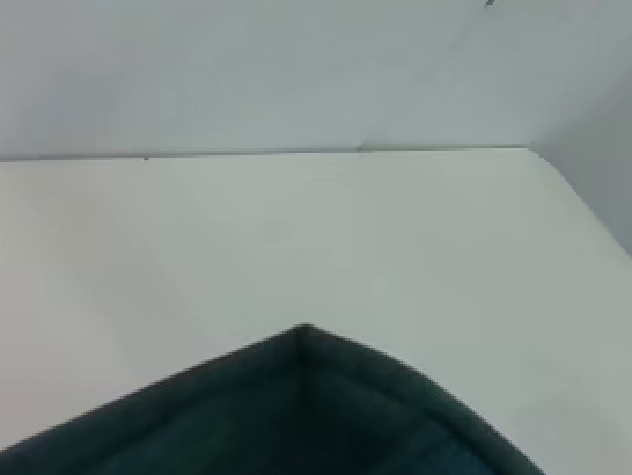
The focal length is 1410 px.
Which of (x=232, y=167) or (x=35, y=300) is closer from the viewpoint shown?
(x=35, y=300)

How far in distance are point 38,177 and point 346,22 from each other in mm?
149

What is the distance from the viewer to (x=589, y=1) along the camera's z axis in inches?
29.44

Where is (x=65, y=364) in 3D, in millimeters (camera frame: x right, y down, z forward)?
(-84, 43, 481)

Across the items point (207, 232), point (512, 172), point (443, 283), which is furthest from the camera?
point (512, 172)

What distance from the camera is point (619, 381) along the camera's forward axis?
0.75 metres

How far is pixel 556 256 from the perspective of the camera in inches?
31.75

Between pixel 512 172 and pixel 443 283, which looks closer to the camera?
pixel 443 283

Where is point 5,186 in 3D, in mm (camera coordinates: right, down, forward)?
(-113, -19, 526)

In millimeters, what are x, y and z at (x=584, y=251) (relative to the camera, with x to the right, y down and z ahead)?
(161, 8, 837)

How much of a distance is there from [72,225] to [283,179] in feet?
0.48

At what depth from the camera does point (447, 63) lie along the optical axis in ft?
2.31

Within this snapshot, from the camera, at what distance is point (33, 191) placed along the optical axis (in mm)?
534

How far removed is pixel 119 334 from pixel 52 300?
27 millimetres

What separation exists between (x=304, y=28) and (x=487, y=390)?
190mm

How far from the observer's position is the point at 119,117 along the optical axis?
0.56 metres

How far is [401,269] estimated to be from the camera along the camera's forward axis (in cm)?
67.6

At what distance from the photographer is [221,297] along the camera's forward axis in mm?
564

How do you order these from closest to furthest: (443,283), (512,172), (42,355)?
1. (42,355)
2. (443,283)
3. (512,172)

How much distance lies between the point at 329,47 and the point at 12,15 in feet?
0.60

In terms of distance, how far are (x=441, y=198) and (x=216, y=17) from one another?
25.5 cm

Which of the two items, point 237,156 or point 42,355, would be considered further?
point 237,156

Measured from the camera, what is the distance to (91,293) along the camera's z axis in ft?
1.69
